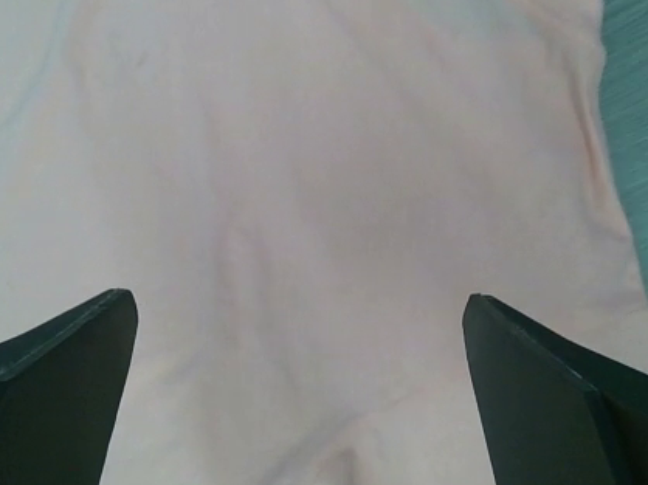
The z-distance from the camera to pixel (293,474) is 34.7 centimetres.
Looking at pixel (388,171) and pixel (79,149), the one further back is pixel (79,149).
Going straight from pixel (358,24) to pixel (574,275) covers 17.3 centimetres.
